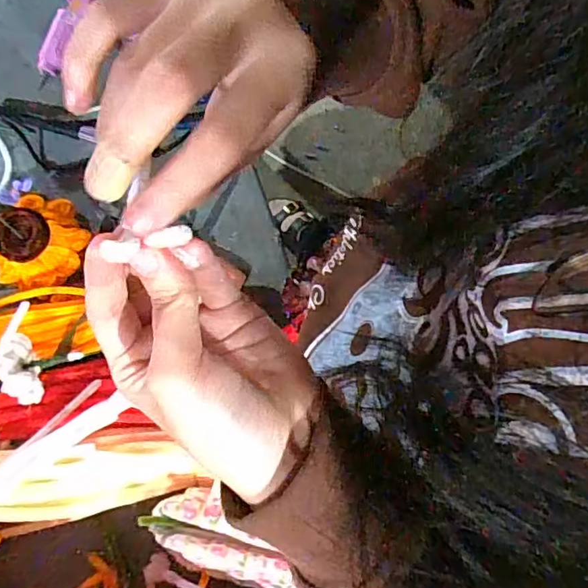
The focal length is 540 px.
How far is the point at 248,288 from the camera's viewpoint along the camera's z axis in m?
0.535

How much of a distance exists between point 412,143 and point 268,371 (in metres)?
0.160

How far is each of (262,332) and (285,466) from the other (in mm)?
58

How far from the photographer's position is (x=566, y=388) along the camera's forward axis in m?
0.176

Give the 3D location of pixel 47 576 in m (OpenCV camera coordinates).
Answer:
(-0.220, 0.251, 0.491)

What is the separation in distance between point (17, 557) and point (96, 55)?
478 mm

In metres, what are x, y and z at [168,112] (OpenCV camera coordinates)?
(-0.039, -0.056, 0.165)

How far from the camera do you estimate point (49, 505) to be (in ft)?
1.533

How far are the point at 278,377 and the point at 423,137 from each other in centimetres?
16.4

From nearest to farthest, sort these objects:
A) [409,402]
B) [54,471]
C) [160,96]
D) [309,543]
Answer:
[160,96], [309,543], [409,402], [54,471]

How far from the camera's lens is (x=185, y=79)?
0.529 feet

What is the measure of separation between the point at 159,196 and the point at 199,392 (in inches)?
2.88

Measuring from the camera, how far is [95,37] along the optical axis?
179mm

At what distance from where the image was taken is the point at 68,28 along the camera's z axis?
549mm

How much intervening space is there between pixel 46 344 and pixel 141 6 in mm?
381

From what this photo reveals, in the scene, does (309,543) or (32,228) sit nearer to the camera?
(309,543)

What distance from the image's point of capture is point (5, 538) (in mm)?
484

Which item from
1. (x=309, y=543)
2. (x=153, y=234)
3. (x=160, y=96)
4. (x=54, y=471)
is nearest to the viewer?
(x=160, y=96)

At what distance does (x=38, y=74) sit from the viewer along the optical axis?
1.859 ft

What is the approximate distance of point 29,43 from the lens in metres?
0.573

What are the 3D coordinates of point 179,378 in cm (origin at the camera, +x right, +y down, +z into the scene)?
(-4.2, 3.1, 19.9)

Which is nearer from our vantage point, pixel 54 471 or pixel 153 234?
pixel 153 234

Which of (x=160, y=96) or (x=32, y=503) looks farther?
(x=32, y=503)
